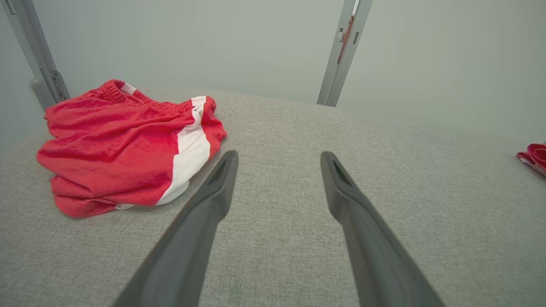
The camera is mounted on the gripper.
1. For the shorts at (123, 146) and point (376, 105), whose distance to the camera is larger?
point (376, 105)
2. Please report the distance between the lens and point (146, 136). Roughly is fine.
24 cm
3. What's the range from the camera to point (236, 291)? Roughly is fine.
16 cm
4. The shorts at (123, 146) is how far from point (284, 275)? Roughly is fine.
21 cm
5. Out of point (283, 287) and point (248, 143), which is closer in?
point (283, 287)
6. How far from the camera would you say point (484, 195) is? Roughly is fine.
27 cm
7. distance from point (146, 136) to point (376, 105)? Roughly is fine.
77 cm
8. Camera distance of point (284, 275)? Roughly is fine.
17 cm
